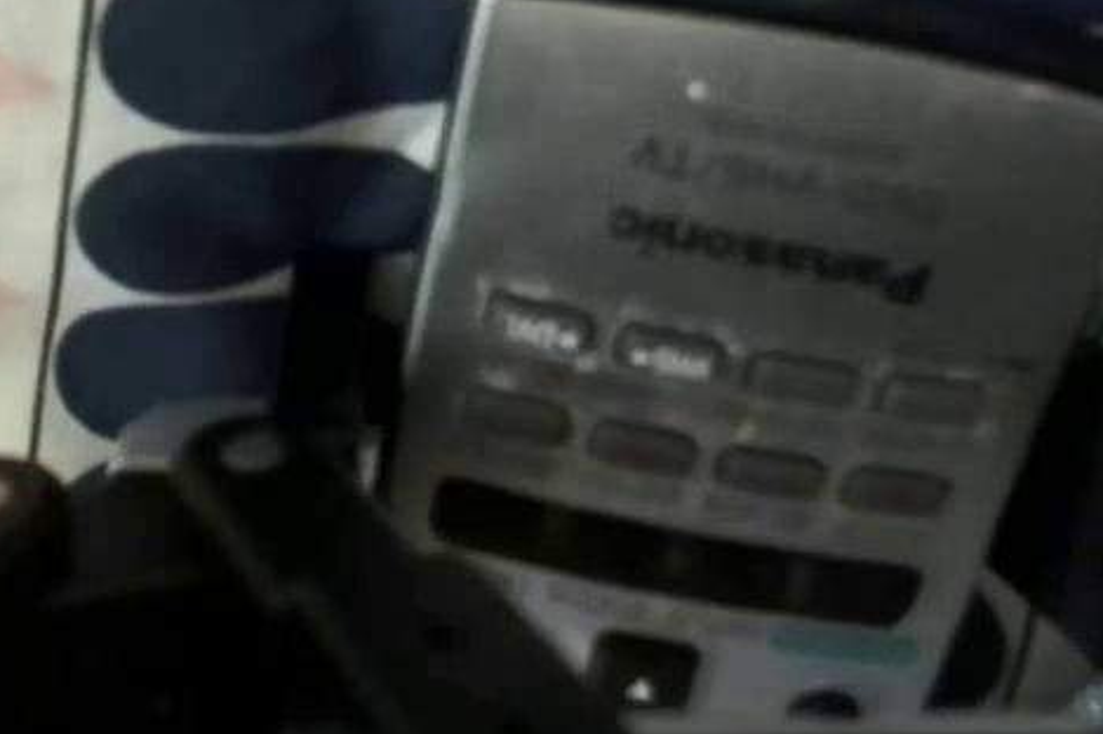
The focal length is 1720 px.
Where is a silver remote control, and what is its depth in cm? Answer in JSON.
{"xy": [791, 165], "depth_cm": 13.4}
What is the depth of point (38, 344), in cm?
15.5
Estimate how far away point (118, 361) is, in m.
0.156
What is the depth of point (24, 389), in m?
0.157
